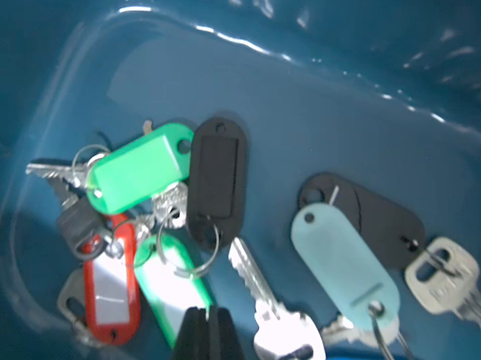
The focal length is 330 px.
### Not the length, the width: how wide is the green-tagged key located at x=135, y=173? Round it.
0.02m

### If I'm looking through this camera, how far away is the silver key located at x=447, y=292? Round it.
0.12m

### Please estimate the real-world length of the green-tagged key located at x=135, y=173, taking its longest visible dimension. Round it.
0.05m

